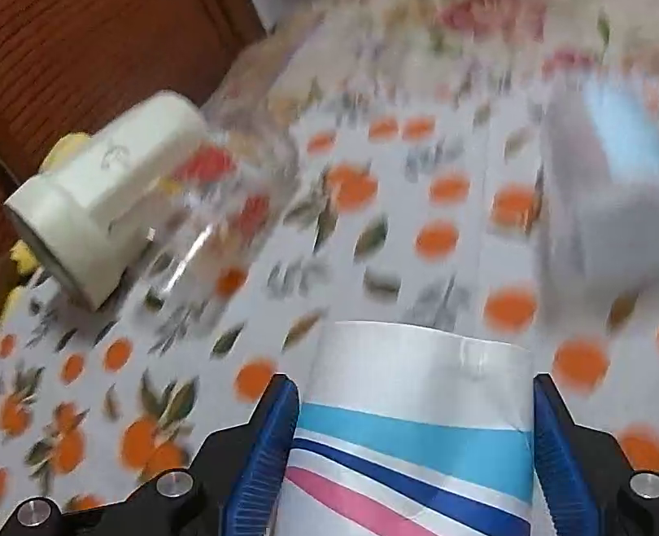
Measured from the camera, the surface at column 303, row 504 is 95mm away.
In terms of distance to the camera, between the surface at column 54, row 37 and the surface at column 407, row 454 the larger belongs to the surface at column 54, row 37.
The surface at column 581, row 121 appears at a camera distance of 170mm.
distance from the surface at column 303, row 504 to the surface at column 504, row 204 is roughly 180mm
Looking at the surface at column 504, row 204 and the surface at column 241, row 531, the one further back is the surface at column 504, row 204.
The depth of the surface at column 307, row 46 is 1081mm.
